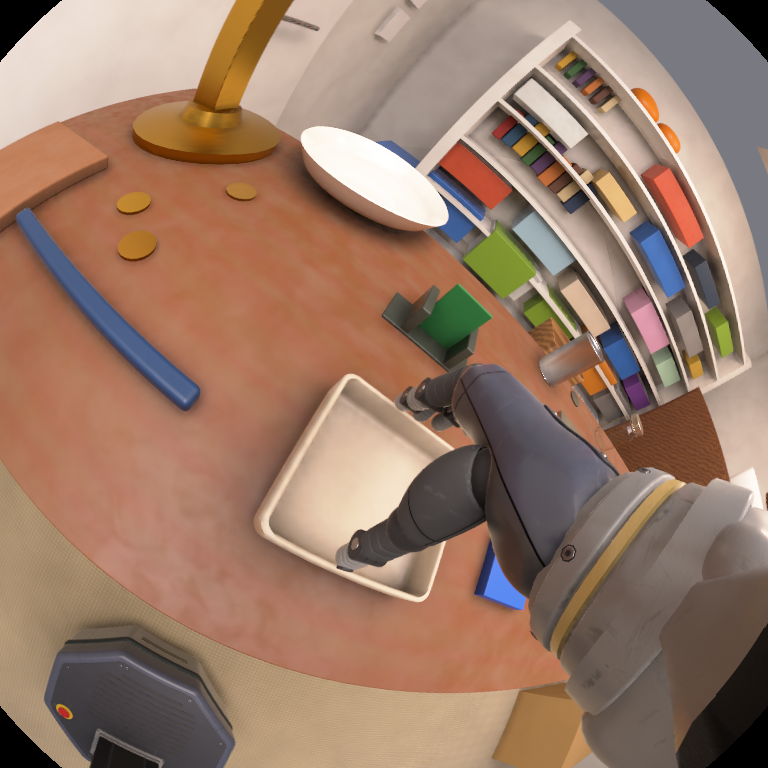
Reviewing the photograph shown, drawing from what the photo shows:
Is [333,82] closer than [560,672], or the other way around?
[560,672]

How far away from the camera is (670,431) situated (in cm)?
176.4

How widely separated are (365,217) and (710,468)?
2789 mm

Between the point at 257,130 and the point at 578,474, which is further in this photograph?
the point at 257,130

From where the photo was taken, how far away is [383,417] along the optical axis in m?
0.283

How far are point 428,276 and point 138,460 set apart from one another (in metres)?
0.460

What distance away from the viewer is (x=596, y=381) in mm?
2364

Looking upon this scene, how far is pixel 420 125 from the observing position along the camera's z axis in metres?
1.816

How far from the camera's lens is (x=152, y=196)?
0.782 feet

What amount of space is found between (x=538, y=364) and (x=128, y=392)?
0.670 metres

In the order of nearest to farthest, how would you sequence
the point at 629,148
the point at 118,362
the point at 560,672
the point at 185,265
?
the point at 118,362 → the point at 185,265 → the point at 560,672 → the point at 629,148

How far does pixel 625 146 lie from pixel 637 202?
442 mm

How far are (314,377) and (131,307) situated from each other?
18.8 cm

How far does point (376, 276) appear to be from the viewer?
1.291ft

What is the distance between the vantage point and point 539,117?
1.179 meters

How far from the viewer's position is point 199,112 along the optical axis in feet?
0.884

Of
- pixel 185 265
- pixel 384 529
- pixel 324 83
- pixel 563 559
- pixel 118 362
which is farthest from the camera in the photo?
pixel 324 83

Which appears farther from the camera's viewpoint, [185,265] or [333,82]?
[333,82]

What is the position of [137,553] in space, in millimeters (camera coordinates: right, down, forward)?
(-169, 116, 134)

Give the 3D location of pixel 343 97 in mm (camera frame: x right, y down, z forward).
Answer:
(-261, -1844, 1311)

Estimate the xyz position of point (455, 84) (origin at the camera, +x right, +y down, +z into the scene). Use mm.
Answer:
(550, -2305, 1459)

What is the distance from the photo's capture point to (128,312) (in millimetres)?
191

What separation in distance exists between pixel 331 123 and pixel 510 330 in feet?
6.674
